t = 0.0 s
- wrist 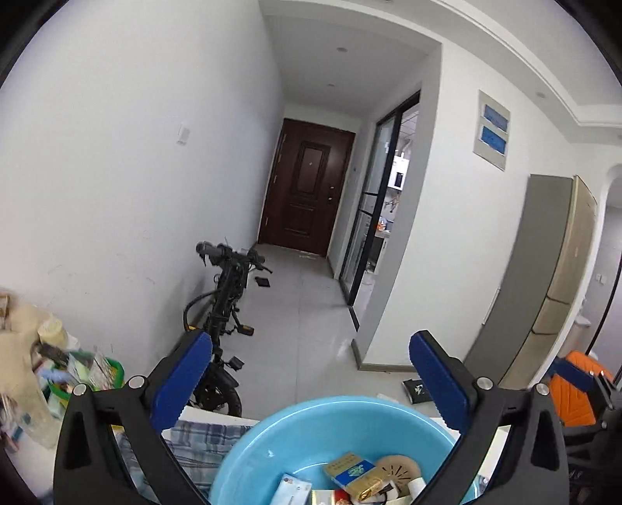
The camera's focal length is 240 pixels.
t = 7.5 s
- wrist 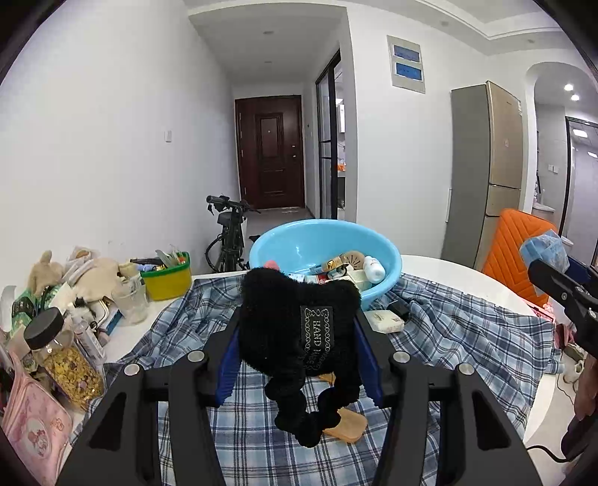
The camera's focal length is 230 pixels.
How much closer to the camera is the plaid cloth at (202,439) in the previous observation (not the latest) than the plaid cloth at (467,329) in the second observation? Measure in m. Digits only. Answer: 0.085
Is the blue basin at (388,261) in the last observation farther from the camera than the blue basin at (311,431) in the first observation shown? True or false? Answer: true
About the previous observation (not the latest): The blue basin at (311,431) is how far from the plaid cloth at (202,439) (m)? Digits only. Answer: 0.181
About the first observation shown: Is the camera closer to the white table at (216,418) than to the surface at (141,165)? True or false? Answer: true
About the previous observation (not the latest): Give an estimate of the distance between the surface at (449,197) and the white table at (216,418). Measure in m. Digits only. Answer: 1.496
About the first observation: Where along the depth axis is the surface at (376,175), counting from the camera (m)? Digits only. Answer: 2.440
